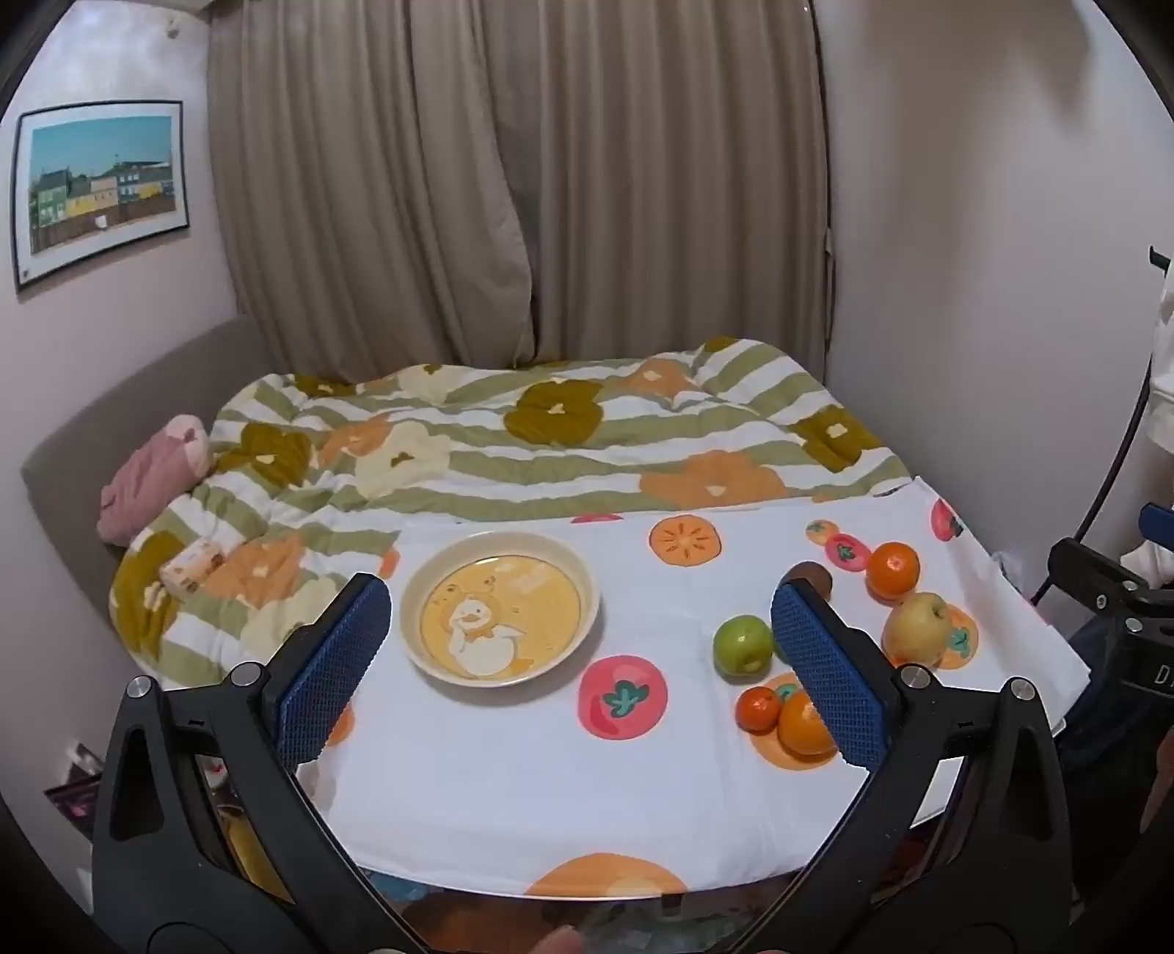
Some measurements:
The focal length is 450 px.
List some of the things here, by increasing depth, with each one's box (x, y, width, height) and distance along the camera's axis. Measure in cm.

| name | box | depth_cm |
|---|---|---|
| orange fruit | [777, 690, 59, 68] | 25.5 |
| orange fruit | [734, 686, 48, 47] | 28.5 |
| green apple | [881, 592, 71, 74] | 28.5 |
| green apple | [713, 615, 61, 61] | 32.4 |
| orange fruit | [865, 542, 56, 58] | 36.3 |
| brown kiwi | [783, 561, 50, 40] | 38.5 |
| small red tomato | [930, 499, 34, 43] | 42.4 |
| small red tomato | [825, 533, 46, 39] | 44.7 |
| orange fruit | [649, 514, 73, 53] | 49.7 |
| floral striped blanket | [110, 338, 798, 347] | 95.9 |
| beige curtain | [208, 0, 325, 380] | 121.7 |
| beige curtain | [535, 0, 293, 376] | 125.9 |

